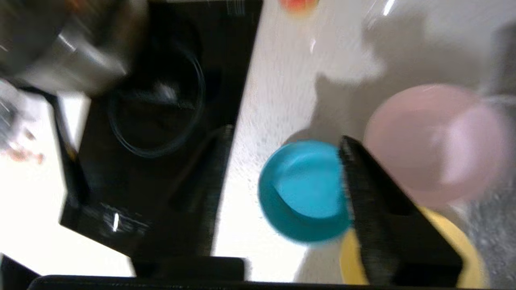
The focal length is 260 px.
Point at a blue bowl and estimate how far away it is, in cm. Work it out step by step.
Position in the image: (302, 189)
Edges: (294, 142), (310, 243)
Size in the image = √((310 - 294)² + (243 - 142)²) = 102 px
Real size ≈ 12.3 cm
Depth = focal length · real size / size in the image = 260 · 12.3 / 102 = 31.4 cm
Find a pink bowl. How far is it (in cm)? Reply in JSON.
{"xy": [435, 141], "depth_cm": 31.1}
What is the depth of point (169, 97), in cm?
43.3
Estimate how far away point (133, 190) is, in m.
0.434
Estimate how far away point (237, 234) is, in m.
0.364
